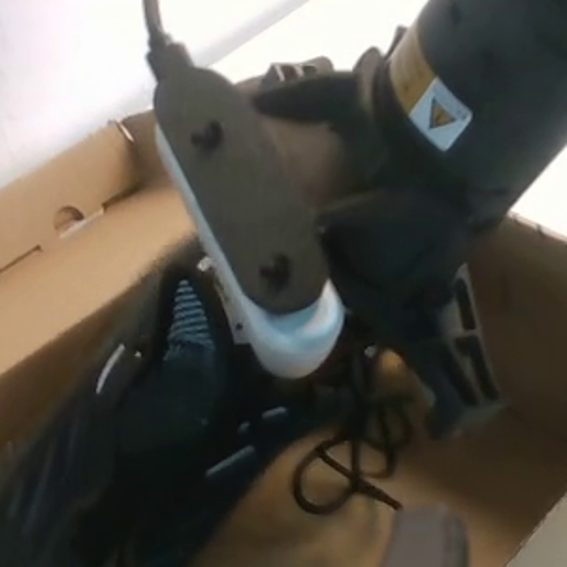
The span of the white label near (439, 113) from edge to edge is 1.5 centimeters.
